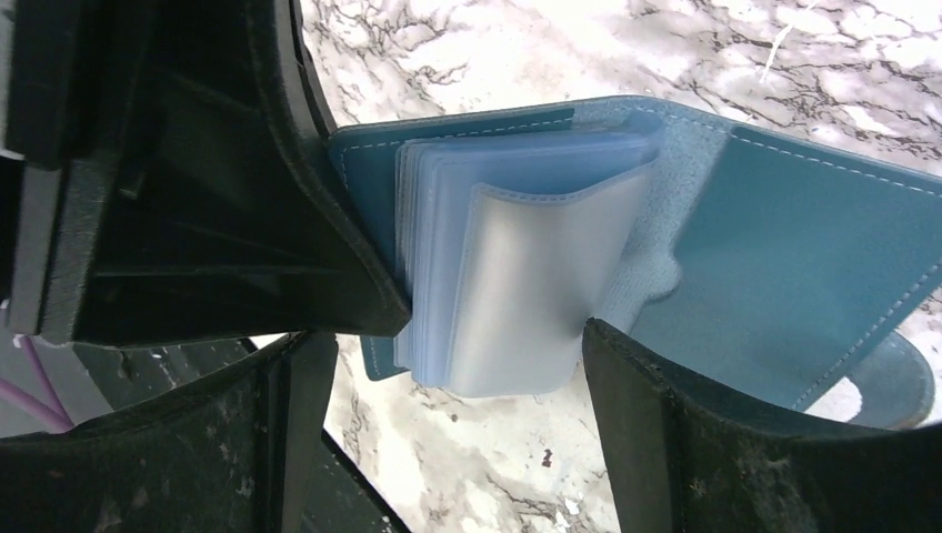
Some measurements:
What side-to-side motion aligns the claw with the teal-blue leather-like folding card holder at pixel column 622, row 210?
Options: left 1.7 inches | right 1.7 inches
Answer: right 1.7 inches
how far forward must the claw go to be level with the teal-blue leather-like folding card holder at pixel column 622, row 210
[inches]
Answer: 0.3 inches.
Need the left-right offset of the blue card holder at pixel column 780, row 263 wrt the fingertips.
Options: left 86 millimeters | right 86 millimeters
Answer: right 86 millimeters
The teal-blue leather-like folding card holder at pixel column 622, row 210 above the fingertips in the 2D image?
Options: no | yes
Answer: yes
